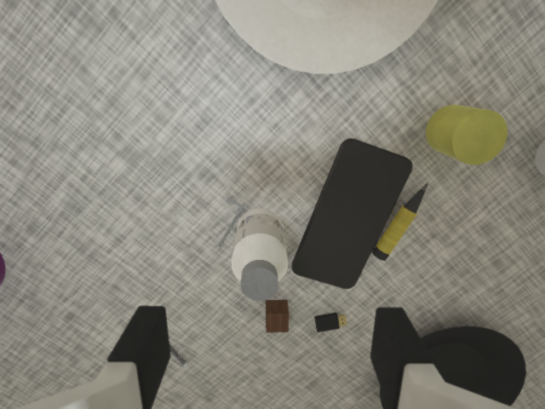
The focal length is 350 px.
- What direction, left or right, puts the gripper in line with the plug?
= right
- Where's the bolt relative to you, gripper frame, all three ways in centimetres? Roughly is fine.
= left: 11; down: 24; forward: 24
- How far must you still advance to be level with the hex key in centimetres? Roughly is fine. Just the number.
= 25
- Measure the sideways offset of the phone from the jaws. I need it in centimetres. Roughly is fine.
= right: 8
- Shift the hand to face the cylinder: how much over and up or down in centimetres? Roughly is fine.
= right: 16; up: 4
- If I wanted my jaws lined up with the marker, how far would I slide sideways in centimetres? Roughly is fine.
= right: 13
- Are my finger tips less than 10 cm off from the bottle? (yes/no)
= No.
